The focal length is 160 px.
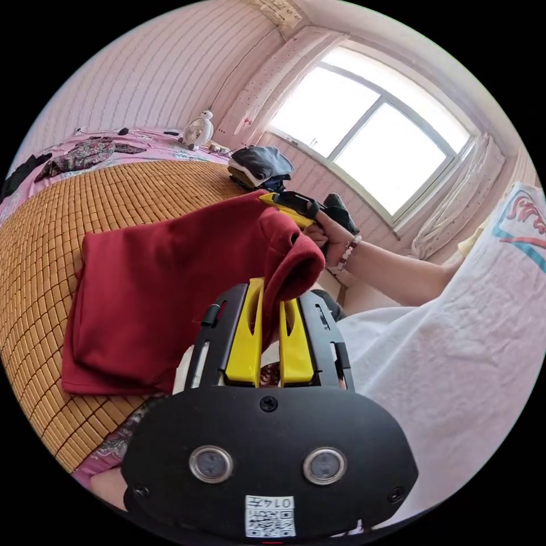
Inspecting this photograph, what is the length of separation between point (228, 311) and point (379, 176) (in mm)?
2221

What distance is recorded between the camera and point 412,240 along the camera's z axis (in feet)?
4.68

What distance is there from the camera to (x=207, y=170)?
0.77 meters

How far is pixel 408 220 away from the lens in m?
1.35

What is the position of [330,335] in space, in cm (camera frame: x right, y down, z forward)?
(2.9, 3.0, 7.8)

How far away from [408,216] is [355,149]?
99.9 cm

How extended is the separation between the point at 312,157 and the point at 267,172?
4.174ft

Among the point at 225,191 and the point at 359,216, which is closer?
the point at 225,191

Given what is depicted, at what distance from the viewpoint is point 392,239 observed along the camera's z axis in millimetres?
1584

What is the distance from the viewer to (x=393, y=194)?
4.798 feet

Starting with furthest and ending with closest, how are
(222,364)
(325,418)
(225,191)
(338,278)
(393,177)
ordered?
1. (338,278)
2. (393,177)
3. (225,191)
4. (222,364)
5. (325,418)

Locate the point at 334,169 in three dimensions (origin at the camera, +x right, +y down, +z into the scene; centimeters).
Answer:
(68.0, -125.9, 154.1)

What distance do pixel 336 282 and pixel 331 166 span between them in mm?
1522

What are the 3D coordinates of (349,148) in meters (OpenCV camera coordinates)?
(0.878, -1.543, 1.405)

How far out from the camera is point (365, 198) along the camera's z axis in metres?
1.54

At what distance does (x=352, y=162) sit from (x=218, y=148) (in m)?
1.50

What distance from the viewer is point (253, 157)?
68.4 cm

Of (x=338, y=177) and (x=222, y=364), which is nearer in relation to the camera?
(x=222, y=364)

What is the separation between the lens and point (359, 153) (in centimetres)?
139.6

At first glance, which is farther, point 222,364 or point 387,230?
point 387,230

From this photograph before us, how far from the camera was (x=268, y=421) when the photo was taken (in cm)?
4.0

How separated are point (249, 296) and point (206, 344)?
0.04 m

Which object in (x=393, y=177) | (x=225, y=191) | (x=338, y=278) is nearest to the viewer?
(x=225, y=191)
